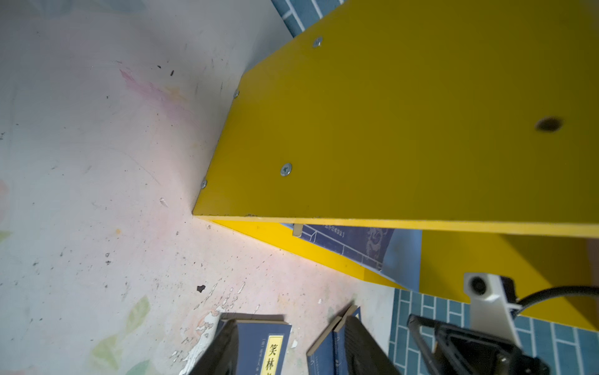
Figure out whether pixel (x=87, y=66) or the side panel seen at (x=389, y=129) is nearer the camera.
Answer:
the side panel seen at (x=389, y=129)
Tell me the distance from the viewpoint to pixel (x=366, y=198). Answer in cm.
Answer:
11.6 cm
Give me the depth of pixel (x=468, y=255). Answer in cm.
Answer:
46.0 cm
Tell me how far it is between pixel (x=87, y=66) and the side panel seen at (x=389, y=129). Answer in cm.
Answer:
25.3 cm
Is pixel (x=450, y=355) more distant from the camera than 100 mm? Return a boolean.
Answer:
true
